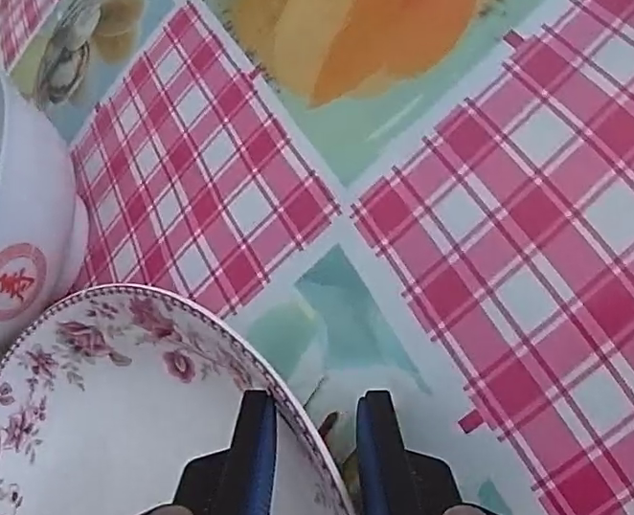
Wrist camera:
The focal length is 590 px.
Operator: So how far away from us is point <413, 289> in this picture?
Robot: Approximately 13.3 centimetres.
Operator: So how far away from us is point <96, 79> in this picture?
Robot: Approximately 24.0 centimetres.
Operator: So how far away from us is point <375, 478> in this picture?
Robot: Approximately 9.1 centimetres.
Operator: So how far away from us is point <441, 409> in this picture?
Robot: Approximately 12.1 centimetres.
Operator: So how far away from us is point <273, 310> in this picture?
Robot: Approximately 15.4 centimetres.
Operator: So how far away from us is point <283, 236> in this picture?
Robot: Approximately 15.8 centimetres.
